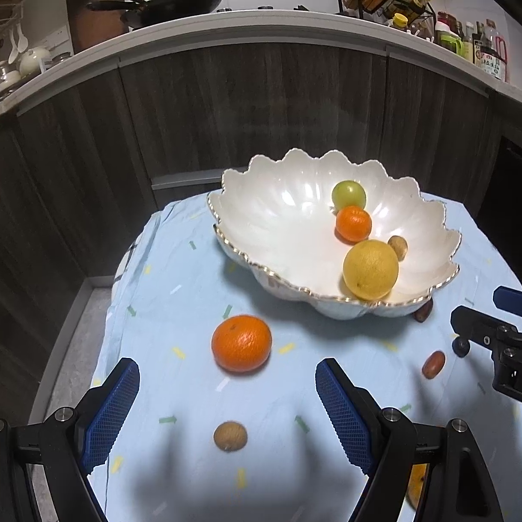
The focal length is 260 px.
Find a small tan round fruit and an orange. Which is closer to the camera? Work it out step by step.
Small tan round fruit: pixel (231, 434), depth ≈ 15.9 cm
Orange: pixel (241, 343), depth ≈ 18.6 cm
Depths: 15.9 < 18.6
Answer: small tan round fruit
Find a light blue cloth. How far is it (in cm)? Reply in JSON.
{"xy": [174, 495], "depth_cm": 14.3}
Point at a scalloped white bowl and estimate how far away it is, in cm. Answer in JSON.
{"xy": [272, 211], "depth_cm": 33.3}
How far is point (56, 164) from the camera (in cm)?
55.8
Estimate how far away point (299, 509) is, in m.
0.129
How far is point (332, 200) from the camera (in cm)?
31.3
